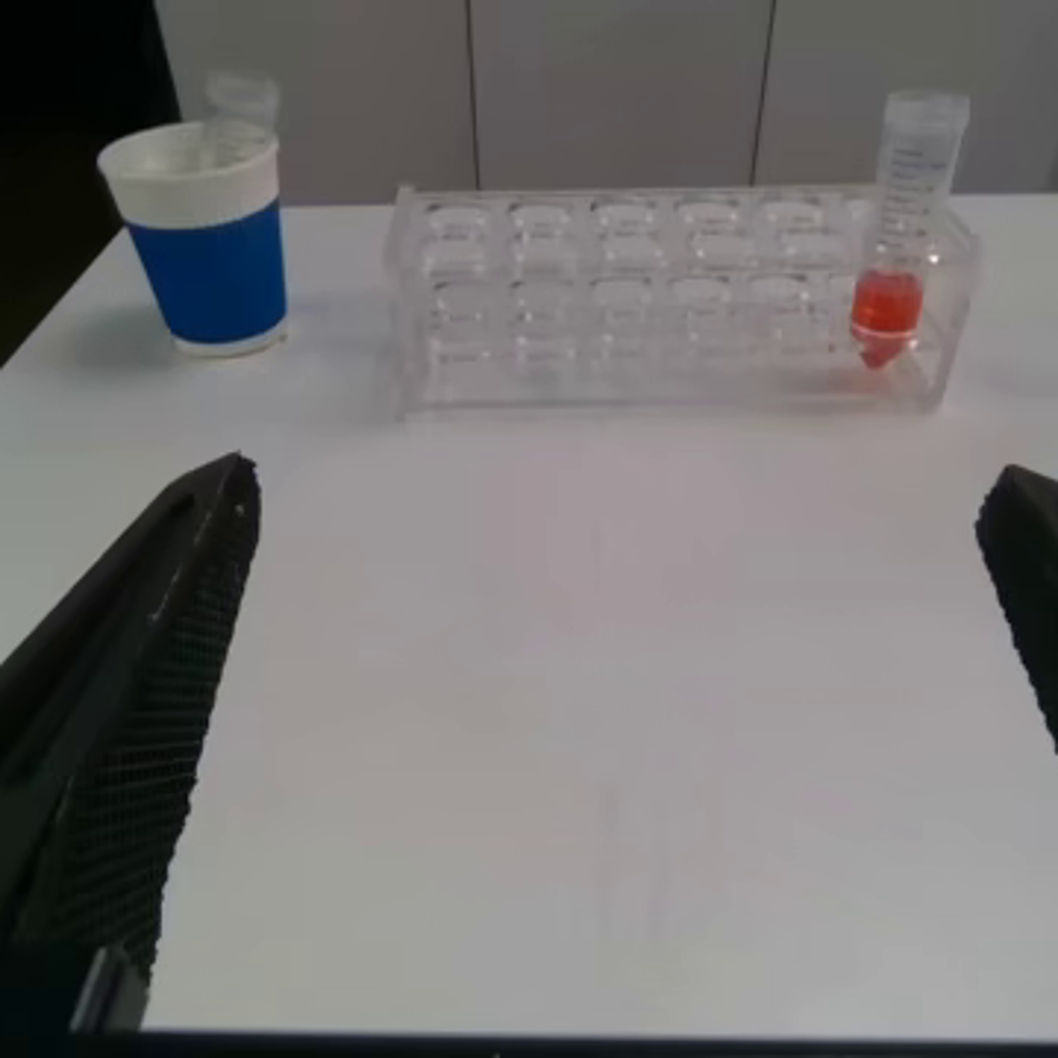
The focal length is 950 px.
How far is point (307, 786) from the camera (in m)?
0.27
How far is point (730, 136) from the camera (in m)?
1.34
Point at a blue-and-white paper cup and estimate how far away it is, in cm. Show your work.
Pixel: (198, 210)
Endpoints: (184, 124), (200, 352)
Apparent size = sqrt((200 - 184)**2 + (352 - 124)**2) = 229 px
Actual size ~ 10.8 cm
Depth = focal length * actual size / apparent size = 950 * 10.8 / 229 = 44.8 cm
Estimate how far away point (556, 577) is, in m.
0.34
